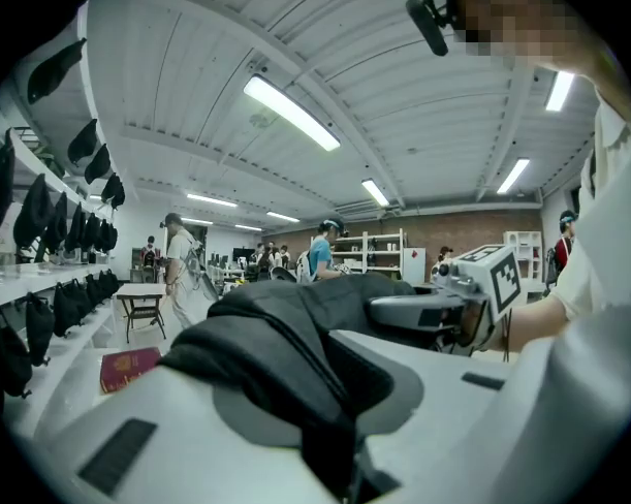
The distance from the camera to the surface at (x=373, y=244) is 400 cm.
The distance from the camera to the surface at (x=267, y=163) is 255 cm.
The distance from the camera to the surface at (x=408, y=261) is 333 cm.
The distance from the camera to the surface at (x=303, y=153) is 228 cm.
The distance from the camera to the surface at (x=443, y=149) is 170 cm.
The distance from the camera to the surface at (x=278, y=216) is 448 cm.
